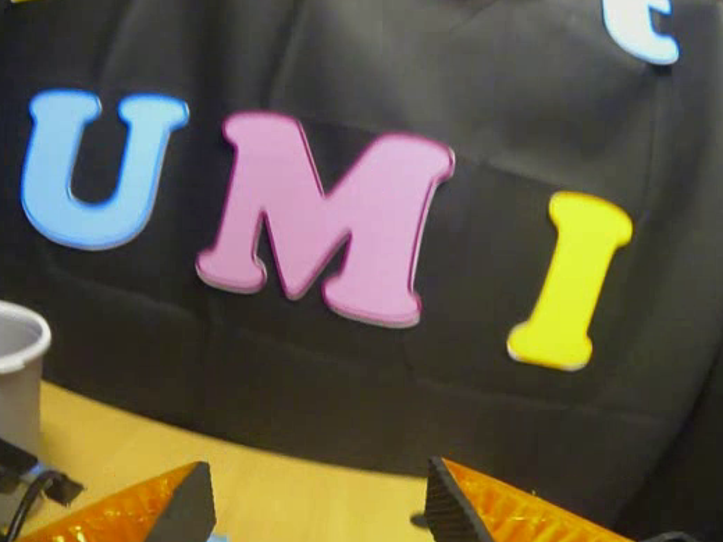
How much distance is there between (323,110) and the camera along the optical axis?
0.711m

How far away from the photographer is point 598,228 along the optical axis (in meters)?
0.712

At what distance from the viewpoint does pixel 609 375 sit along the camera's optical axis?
0.732m

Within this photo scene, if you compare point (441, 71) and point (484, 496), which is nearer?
point (484, 496)

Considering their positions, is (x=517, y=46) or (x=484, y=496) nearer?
(x=484, y=496)

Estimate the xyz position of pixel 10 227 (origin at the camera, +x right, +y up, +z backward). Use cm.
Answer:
(-75.6, 11.3, -74.2)

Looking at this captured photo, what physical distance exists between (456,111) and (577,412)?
65.6 centimetres

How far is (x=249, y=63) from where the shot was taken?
2.321 feet

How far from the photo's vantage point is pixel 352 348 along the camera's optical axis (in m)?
0.743

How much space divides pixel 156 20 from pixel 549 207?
863 mm

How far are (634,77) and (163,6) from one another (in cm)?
96.4

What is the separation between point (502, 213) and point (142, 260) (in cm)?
64.3

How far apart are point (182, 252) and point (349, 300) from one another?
310mm

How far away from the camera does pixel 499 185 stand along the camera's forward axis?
713 mm

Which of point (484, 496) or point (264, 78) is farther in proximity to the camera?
point (264, 78)

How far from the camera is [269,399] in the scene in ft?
2.481

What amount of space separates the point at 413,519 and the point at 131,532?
66.0 cm

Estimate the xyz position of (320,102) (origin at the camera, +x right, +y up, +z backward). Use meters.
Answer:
(-0.065, 0.328, -0.710)

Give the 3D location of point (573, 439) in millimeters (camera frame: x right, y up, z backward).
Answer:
(422, -368, -744)

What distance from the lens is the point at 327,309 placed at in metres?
0.738

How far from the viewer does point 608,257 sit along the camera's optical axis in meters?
0.716
